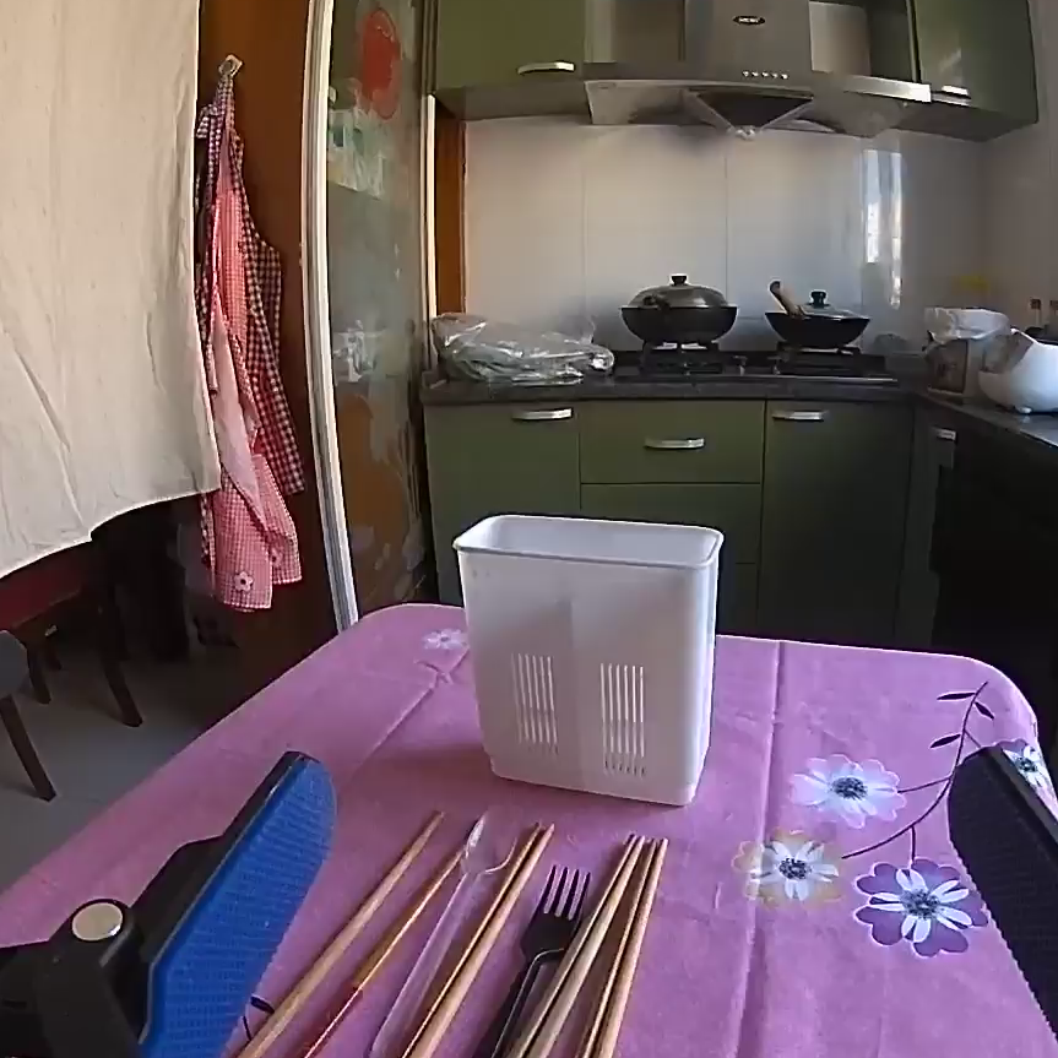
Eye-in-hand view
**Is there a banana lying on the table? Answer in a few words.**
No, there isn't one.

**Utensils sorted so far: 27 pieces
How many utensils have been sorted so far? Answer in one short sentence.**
So far, 27 pieces have been sorted.

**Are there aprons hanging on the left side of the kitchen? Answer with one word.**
Yes

**Which is nearer to the camera, would you say: the black fork at (516, 986) or the white slotted utensil holder at (596, 655)? Tell me briefly.**
The black fork is nearer.

**What does the white slotted utensil holder at (596, 655) measure across? Tell me briefly.**
5.7 in

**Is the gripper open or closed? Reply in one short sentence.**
The gripper is open.

